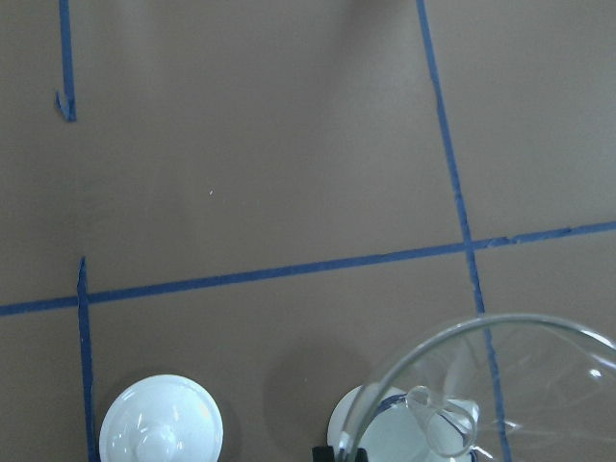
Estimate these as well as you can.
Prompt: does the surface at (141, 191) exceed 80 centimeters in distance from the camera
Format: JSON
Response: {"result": false}

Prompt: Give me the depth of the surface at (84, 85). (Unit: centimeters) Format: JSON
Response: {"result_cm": 45.4}

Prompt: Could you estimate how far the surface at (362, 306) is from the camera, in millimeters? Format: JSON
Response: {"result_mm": 469}

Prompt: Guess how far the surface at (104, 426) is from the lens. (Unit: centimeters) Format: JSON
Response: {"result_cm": 39.1}

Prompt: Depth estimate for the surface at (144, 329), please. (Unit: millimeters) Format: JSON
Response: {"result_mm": 427}

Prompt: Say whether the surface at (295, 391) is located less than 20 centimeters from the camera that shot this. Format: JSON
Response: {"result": false}

